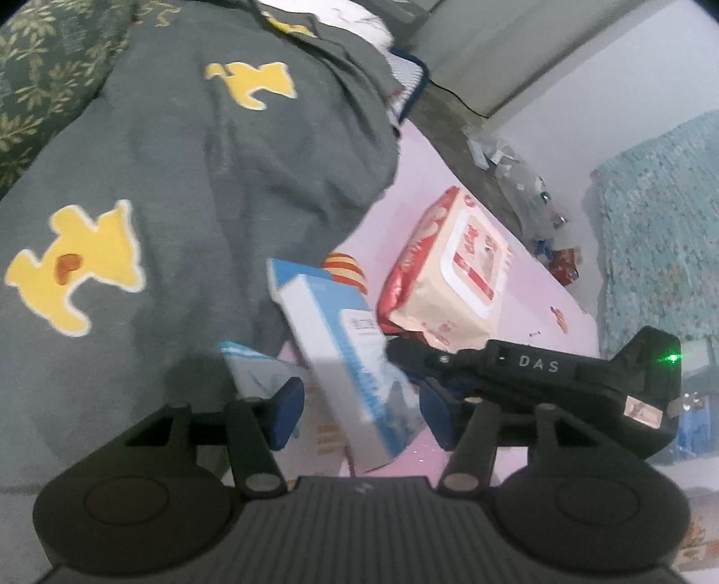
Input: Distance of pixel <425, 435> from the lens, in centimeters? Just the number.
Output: 27.1
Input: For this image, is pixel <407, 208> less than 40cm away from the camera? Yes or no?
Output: yes
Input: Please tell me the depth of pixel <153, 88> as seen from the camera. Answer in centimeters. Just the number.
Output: 16.0
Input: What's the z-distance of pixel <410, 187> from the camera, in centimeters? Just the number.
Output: 35.1
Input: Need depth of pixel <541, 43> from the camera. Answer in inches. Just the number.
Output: 47.5
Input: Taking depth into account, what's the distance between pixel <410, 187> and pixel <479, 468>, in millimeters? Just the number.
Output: 332
